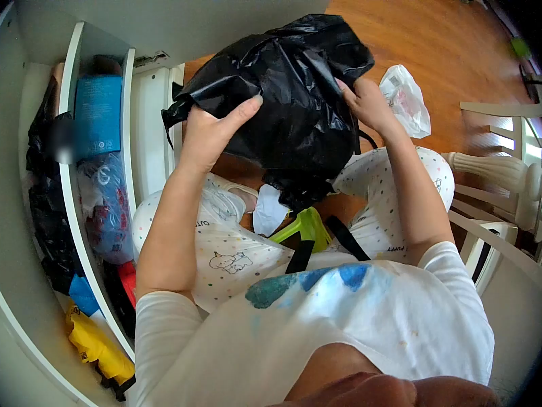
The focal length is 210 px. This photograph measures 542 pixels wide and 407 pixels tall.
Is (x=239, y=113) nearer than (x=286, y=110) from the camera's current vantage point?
Yes

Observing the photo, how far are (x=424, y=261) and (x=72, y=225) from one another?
1.842 feet

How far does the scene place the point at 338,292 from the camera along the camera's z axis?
0.231m

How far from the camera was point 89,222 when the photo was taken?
0.368 m

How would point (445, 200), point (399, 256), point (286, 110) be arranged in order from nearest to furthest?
point (286, 110) → point (445, 200) → point (399, 256)

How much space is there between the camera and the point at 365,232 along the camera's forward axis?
386 mm

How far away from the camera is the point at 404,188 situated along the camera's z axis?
0.273m

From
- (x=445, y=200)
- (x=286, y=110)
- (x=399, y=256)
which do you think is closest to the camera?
(x=286, y=110)

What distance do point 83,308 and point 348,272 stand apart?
0.552 metres

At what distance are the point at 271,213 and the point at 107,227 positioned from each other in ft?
1.725

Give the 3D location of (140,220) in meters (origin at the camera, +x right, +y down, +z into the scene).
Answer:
(-0.215, 0.027, 0.295)

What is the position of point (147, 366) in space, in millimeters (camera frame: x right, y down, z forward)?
(-125, 171, 139)

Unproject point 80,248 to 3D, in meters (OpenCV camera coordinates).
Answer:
(-0.333, 0.077, 0.244)

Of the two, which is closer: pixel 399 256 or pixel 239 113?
pixel 239 113

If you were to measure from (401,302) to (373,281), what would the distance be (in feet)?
0.151

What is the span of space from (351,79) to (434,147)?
0.680 m

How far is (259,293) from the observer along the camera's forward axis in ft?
0.847

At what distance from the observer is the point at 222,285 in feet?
1.110

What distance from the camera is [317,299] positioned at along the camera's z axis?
0.732ft

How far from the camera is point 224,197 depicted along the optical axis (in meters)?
0.498

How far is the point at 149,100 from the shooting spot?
0.528 m

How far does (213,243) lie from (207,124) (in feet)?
0.668

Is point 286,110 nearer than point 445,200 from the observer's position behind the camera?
Yes
